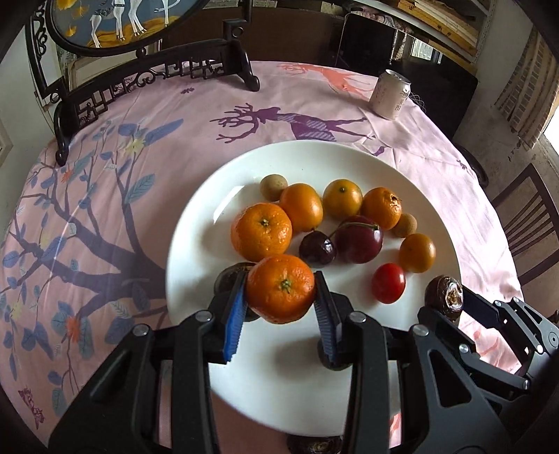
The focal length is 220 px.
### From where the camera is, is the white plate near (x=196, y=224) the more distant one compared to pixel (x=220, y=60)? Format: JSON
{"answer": false}

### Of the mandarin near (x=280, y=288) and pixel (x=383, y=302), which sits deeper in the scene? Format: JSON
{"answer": "pixel (x=383, y=302)"}

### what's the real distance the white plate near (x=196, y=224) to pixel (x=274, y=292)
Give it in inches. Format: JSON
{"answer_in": 3.5}

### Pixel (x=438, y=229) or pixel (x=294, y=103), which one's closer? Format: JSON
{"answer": "pixel (x=438, y=229)"}

